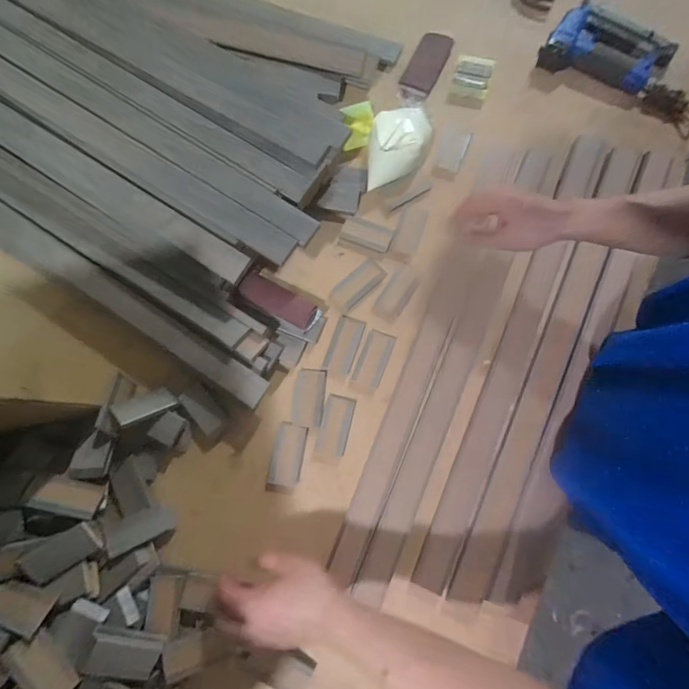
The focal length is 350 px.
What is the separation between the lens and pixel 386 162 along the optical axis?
541mm

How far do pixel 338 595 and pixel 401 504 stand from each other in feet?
0.454

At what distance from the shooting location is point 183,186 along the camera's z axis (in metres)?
0.476

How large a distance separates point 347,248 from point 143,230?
0.287 meters

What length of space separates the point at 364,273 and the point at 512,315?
9.03 inches

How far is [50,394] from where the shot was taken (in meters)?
0.515

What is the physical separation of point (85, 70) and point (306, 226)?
1.433 ft

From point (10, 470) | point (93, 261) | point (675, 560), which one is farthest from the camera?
point (93, 261)

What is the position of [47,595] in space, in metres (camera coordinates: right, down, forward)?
(-0.350, 0.295, 0.411)

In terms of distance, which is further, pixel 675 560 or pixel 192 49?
pixel 192 49

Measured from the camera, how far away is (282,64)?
60.2cm

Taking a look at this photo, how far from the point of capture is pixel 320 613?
1.166 feet

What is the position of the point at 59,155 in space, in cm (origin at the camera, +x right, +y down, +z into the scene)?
(-39.6, -26.3, 48.6)

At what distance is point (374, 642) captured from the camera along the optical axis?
12.88 inches

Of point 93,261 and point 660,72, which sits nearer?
point 93,261

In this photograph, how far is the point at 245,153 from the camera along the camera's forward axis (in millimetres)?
510

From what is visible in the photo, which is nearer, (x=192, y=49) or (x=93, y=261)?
(x=93, y=261)

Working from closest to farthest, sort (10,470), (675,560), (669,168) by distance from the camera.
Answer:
(675,560) < (10,470) < (669,168)

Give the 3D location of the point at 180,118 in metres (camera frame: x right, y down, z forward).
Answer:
(-0.243, -0.336, 0.519)

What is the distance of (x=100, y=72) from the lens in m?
0.536

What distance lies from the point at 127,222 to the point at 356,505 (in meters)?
0.490

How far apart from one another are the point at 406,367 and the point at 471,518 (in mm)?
219

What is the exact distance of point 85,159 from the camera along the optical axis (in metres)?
0.487
